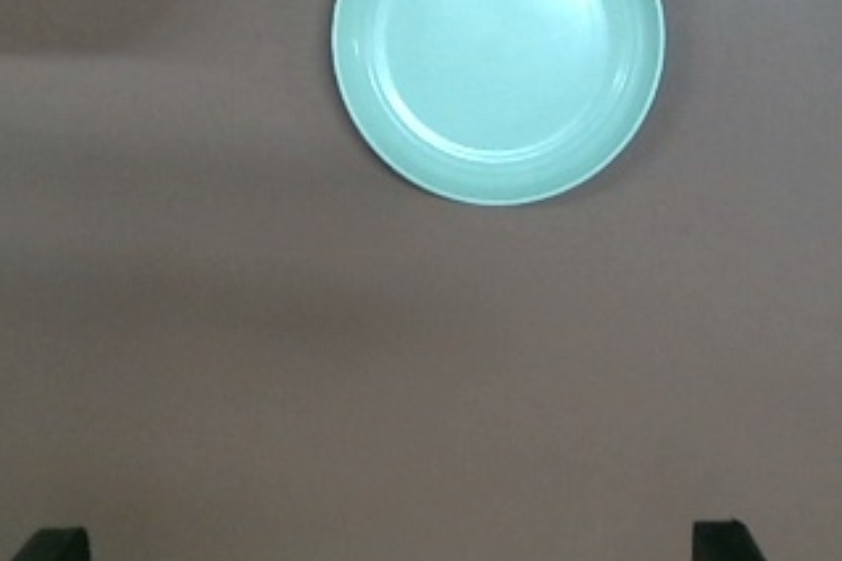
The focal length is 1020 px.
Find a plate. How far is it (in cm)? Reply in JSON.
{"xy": [498, 19], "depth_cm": 61.9}
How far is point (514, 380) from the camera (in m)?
0.663
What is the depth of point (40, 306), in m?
0.656
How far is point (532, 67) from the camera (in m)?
0.624
